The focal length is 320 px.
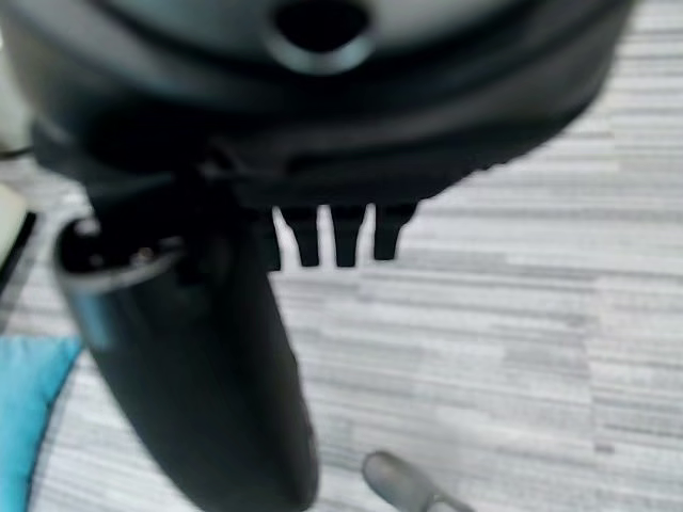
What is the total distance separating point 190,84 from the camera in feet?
0.163

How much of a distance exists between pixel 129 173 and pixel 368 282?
0.629m

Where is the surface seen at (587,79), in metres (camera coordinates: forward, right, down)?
(0.057, 0.044, -0.033)

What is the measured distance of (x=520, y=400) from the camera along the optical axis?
1.768 ft

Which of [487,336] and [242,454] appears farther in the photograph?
[487,336]

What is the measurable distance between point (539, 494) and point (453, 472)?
0.128 metres

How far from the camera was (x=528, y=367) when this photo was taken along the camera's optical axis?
553 millimetres

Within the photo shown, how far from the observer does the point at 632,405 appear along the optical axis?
505 millimetres

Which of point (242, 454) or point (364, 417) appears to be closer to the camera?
point (242, 454)

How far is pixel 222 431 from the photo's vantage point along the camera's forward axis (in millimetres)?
76

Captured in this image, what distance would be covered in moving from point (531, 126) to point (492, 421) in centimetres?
59.5

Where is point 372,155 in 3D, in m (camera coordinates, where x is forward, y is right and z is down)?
(0.061, 0.006, -0.021)

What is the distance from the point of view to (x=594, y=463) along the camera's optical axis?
1.611 feet

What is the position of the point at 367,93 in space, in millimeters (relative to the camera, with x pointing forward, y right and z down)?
(53, 4, -29)

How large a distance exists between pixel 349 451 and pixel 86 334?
59.1 centimetres

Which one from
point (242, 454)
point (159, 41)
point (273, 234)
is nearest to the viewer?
point (159, 41)

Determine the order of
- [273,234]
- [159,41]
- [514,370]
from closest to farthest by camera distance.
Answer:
[159,41], [273,234], [514,370]

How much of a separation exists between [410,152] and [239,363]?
5.8 centimetres

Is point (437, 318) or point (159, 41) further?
point (437, 318)

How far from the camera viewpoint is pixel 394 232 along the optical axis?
133 mm

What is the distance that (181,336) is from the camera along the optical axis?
2.58 inches

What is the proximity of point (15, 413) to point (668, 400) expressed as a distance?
1.212 metres

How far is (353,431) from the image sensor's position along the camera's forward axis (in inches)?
22.61
